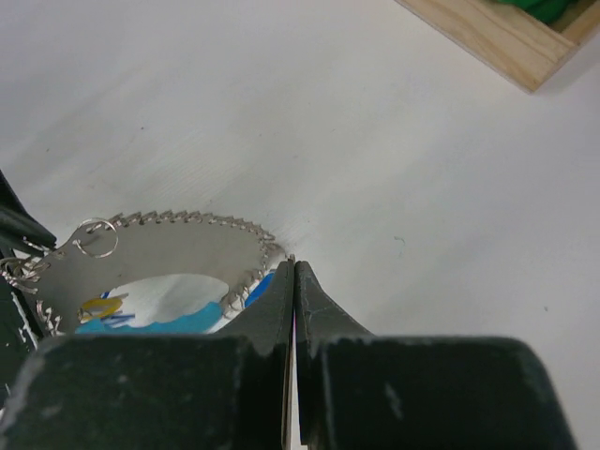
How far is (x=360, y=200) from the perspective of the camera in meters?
0.33

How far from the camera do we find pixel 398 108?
0.35m

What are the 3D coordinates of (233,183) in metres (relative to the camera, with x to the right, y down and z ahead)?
(-0.063, -0.041, 0.352)

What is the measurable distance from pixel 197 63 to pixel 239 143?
4.47 inches

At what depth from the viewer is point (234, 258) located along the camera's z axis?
30.8cm

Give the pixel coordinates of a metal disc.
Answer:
(160, 258)

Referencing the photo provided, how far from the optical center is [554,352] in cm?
28.0

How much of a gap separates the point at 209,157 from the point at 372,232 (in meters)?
0.17

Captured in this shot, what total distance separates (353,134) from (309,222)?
96 millimetres

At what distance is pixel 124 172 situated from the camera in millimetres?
371

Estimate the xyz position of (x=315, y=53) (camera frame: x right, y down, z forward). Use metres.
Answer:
(0.016, -0.180, 0.380)

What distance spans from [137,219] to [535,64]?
34.5cm

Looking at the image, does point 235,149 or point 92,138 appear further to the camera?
point 92,138

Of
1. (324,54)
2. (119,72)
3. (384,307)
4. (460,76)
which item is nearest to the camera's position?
(384,307)

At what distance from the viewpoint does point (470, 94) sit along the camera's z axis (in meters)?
0.35

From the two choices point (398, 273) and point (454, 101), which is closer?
point (398, 273)

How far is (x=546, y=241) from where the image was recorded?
30.2cm

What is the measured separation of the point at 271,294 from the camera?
4.11 inches
